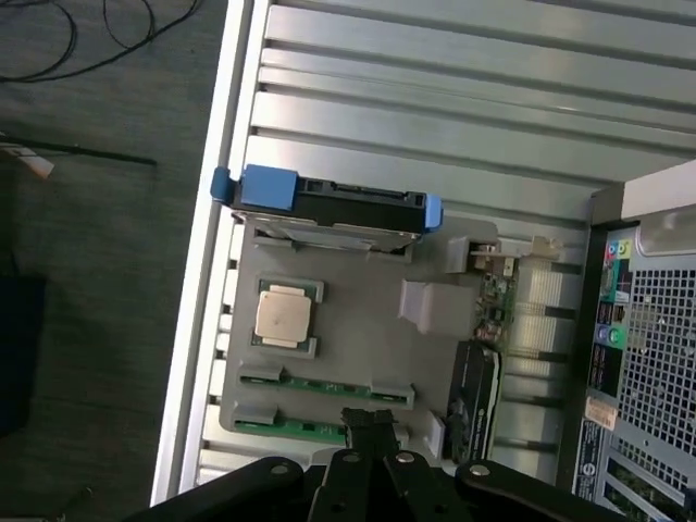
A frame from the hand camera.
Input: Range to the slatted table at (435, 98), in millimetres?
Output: Roughly 381 millimetres
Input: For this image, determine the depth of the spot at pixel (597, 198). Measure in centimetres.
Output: Roughly 35.9 centimetres
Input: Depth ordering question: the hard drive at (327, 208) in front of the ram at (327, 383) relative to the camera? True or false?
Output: True
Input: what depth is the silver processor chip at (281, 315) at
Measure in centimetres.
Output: Roughly 35.5 centimetres
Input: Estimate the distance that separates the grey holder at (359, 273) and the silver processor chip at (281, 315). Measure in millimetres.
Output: Roughly 75 millimetres
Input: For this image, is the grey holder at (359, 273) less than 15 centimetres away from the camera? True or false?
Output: False
